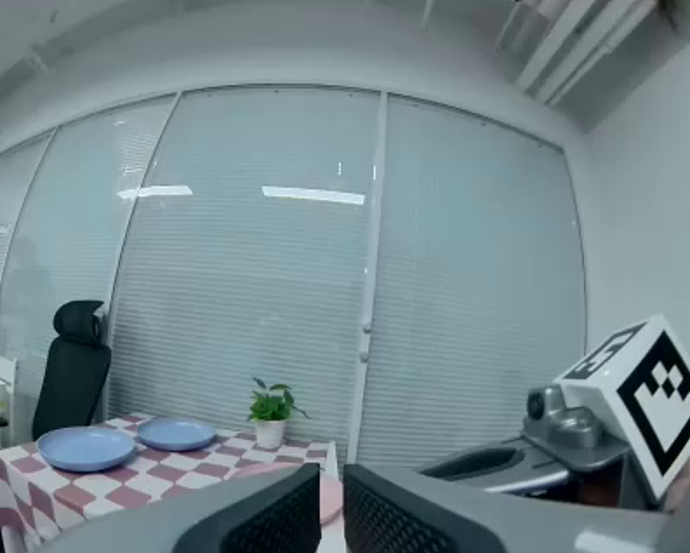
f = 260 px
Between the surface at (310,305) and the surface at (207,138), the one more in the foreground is the surface at (310,305).
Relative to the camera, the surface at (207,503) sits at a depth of 53 millimetres.
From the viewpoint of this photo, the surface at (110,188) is 1064 millimetres away.
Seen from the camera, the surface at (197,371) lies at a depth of 875 millimetres.
